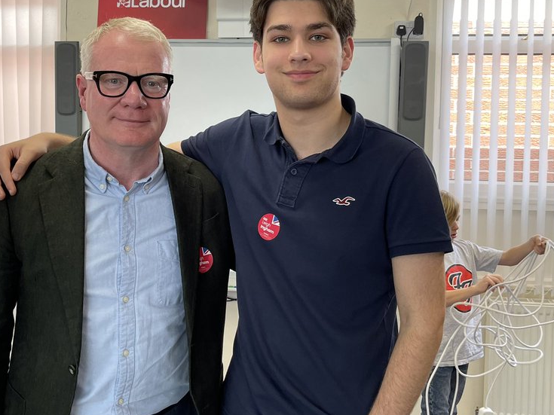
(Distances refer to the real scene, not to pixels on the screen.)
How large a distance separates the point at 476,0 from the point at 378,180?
8.93 feet

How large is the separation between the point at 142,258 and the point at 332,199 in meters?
0.44

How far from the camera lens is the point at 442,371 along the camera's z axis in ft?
9.14

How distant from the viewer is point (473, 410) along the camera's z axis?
3.79 meters

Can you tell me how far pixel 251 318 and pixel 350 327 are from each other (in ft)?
0.73

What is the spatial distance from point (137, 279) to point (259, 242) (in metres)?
0.29

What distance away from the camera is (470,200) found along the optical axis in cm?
368

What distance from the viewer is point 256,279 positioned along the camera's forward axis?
4.60 ft

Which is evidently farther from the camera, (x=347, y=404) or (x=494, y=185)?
(x=494, y=185)

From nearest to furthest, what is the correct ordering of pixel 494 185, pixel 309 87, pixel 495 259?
pixel 309 87 < pixel 495 259 < pixel 494 185

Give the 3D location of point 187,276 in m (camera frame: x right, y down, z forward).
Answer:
(-0.20, 0.15, 1.40)

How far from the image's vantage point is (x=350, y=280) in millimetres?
1348

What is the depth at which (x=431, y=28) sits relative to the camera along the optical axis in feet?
11.9

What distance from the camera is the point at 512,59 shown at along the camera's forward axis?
3587mm

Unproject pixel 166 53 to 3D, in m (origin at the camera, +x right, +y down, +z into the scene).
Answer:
(-0.26, -0.37, 1.44)

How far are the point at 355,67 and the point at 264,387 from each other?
247cm

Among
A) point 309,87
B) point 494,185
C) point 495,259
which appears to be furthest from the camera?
point 494,185

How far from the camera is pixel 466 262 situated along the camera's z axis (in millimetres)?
2890

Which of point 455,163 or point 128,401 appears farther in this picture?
point 455,163

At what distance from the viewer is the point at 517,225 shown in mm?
3686

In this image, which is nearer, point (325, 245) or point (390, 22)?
point (325, 245)

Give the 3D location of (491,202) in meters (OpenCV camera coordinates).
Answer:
(1.23, -0.03, 3.63)

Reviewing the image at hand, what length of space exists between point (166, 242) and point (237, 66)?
2.32 metres
